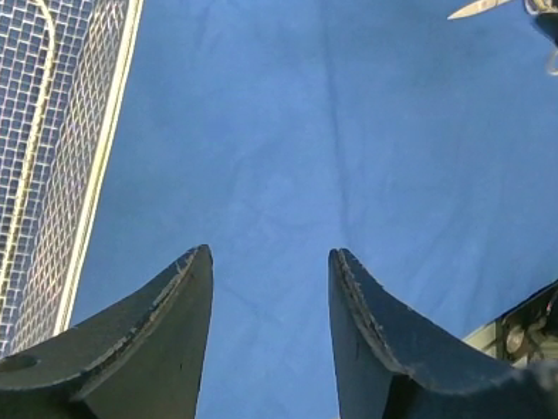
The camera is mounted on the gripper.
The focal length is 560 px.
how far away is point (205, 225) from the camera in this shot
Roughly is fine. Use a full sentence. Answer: From where the picture was taken, point (205, 225) is about 0.37 m away.
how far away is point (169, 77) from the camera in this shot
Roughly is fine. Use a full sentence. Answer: From where the picture was taken, point (169, 77) is about 0.33 m away.
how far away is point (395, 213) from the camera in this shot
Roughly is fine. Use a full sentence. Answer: From where the picture was taken, point (395, 213) is about 0.47 m away.
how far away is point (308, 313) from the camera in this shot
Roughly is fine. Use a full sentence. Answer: From where the picture was taken, point (308, 313) is about 0.44 m away.
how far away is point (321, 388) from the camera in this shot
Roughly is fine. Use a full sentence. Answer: From where the picture was taken, point (321, 388) is about 0.46 m away.
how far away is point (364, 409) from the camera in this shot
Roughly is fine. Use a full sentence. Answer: From where the picture was taken, point (364, 409) is about 0.08 m away.
